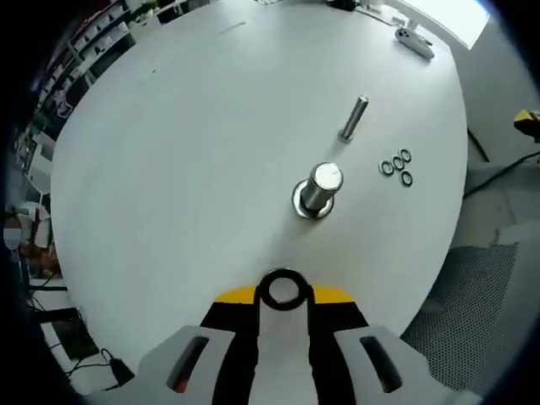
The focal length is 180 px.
In this image, the depth of the white table at (167, 169) is roughly 7.2 inches.
The estimated depth of the stud at (319, 188) from the camera is 3.9 inches.
From where the picture was taken, pixel (355, 231) is about 6.0 inches away.
The Euclidean distance from pixel (413, 212) to the white table at (167, 169) measures 11.1 inches.
The actual distance between the stud at (319, 188) and the thinner bolt at (354, 118) is close to 3.7 inches.
When pixel (201, 160) and the washer at (283, 289) are compared by distance to the camera, the closer is the washer at (283, 289).
Looking through the camera, the thinner bolt at (354, 118) is about 5.5 inches away.
